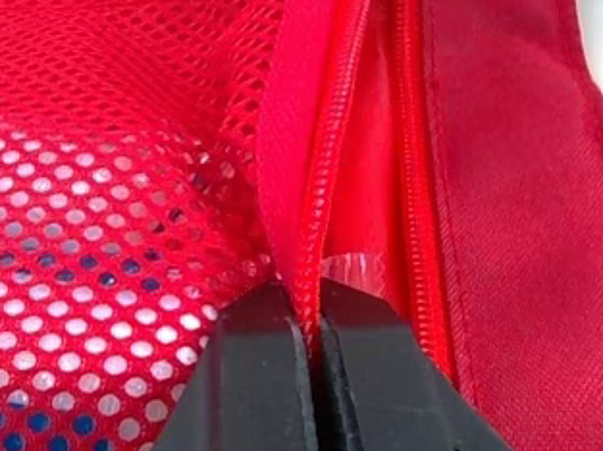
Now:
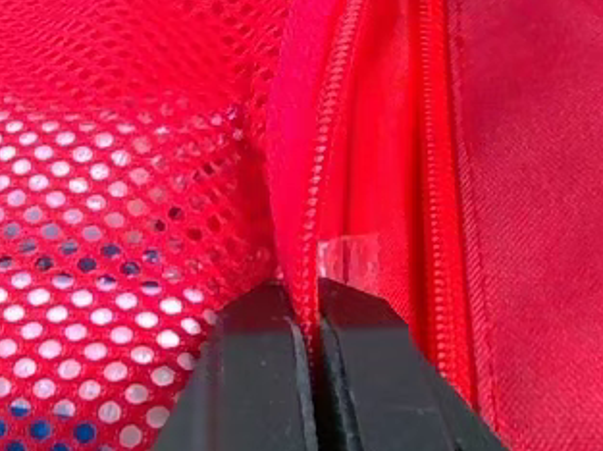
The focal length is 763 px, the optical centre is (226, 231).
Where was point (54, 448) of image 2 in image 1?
moved
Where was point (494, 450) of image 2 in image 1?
on the gripper
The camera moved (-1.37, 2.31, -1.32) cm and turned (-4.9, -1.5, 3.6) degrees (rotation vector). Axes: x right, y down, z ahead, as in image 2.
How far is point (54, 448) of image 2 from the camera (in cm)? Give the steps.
Match in image 1: it moved, so can't triangulate
Depth by eye ~ 9.4 cm
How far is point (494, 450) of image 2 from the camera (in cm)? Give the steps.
Match in image 1: it moves with the camera, so can't triangulate
Depth by eye ~ 6.5 cm
